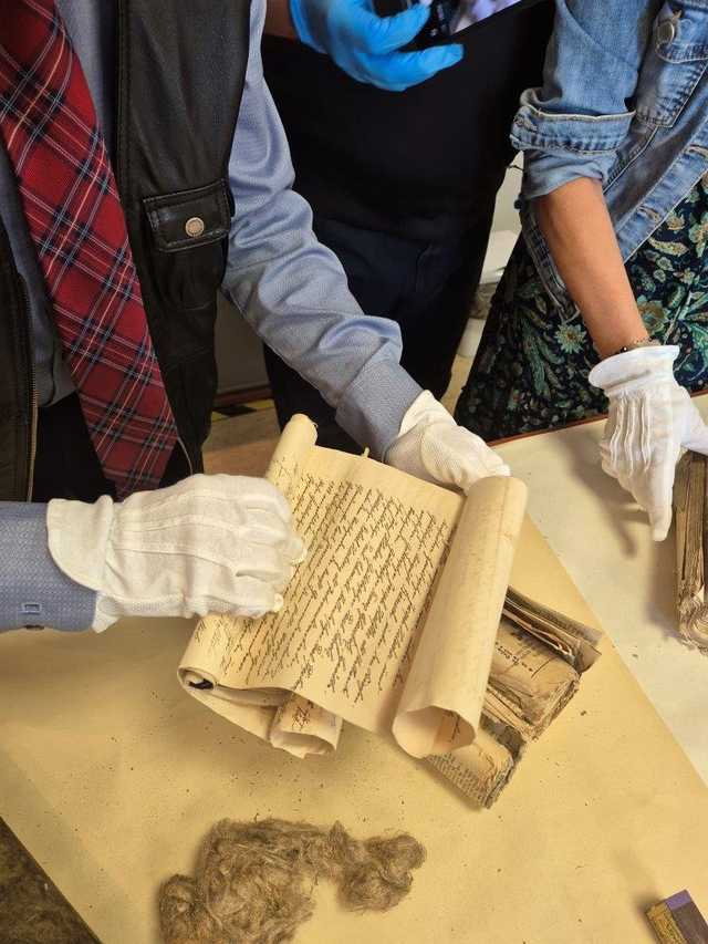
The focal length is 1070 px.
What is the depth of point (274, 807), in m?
0.871
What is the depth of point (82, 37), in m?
0.831
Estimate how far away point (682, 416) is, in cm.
108.8
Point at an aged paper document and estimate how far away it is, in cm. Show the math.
Location: (368, 609)
Endpoints: (259, 735), (485, 479)
Apparent size = √((485 - 259)² + (735 - 479)²) = 341 px
Actual size ≈ 26.5 cm
Depth = focal length · actual size / apparent size = 1070 · 26.5 / 341 = 83.2 cm
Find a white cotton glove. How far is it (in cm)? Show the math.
Location: (179, 548)
Endpoints: (51, 552), (301, 546)
Apparent size = √((301 - 51)² + (552 - 546)²) = 250 px
Actual size ≈ 19.2 cm
Depth = focal length · actual size / apparent size = 1070 · 19.2 / 250 = 82.2 cm
